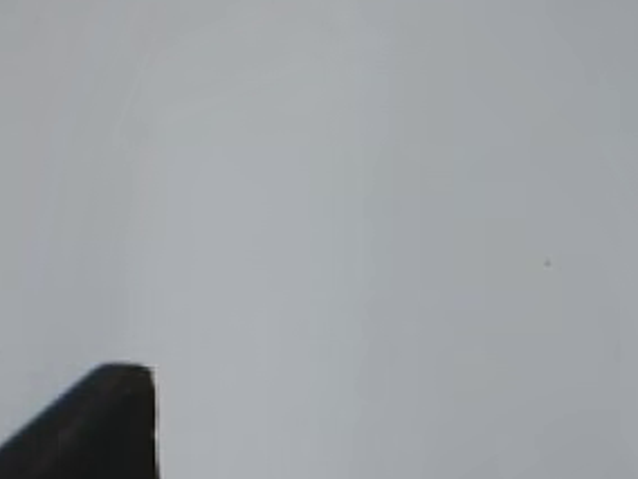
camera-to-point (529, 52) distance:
47 centimeters
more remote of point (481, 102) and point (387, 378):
Point (481, 102)
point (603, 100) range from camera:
45 centimeters
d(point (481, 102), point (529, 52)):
4 centimeters
